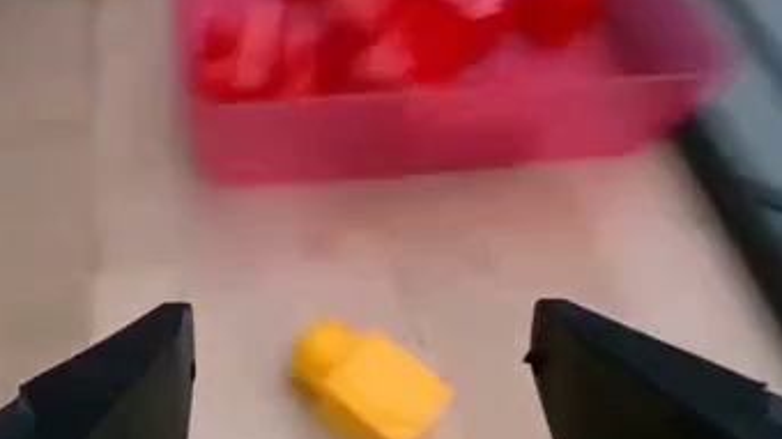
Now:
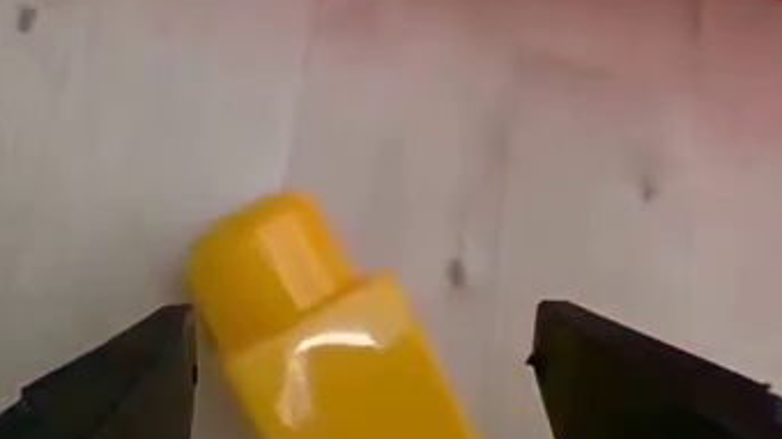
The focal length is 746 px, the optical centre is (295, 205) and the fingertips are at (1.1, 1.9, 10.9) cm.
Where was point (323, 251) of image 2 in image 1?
[342, 336]
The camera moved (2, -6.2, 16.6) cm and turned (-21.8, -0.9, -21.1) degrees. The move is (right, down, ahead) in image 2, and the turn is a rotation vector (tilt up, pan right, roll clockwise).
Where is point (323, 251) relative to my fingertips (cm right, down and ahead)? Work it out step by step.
Same point in image 1: (342, 336)
Lens distortion: small
With the camera's turn undone = (342, 336) rotated by (21.8, 0.9, 21.1) degrees = (356, 66)
Shift in y = 66 − 251 = -185 px
Pixels from centre = 66 − 205 = -139 px
Depth = (focal length × move down − pixels from centre × move ahead) ÷ shift = (746 × (-6.2) − (-139) × 16.6) ÷ (-185) = (-4625.2 − (-2307.4)) ÷ (-185) = -2317.8 ÷ (-185) = 12.5 cm
Right of the camera = (x − centre x) × depth ÷ focal length = (323 − 295) × 12.5 ÷ 746 = 0.5 cm
Down from the camera = (y − centre y) × depth ÷ focal length = (251 − 205) × 12.5 ÷ 746 = 0.8 cm
Offset = (right, down, depth) − fingertips = (0.5, 0.8, 12.5) − (1.1, 1.9, 10.9) = (-0.6, -1.1, 1.6) cm
Would the fingertips close on that exact spot? no
